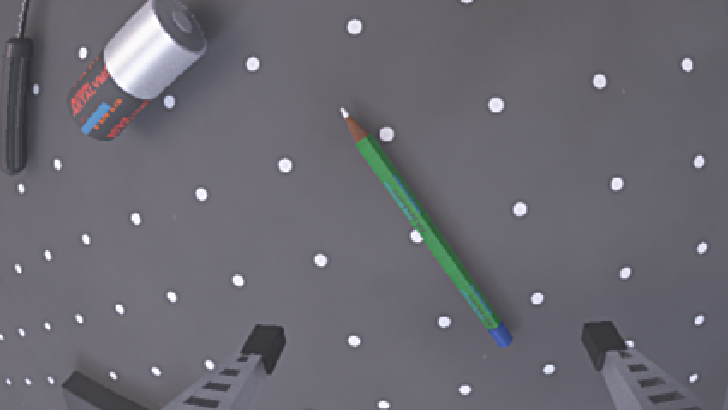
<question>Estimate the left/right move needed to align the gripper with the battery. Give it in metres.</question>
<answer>0.113 meters to the left.</answer>
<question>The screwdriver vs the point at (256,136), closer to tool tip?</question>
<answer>The point at (256,136).</answer>
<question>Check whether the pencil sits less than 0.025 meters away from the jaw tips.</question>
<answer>Nope.</answer>
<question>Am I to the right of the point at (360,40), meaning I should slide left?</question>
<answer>Yep.</answer>
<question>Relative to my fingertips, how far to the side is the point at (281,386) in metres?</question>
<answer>0.083 meters to the left.</answer>
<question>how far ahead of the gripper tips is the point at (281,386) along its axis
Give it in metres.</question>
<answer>0.058 meters.</answer>
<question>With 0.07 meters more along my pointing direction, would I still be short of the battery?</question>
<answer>Nope.</answer>
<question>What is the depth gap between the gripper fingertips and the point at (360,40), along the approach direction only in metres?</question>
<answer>0.063 meters.</answer>
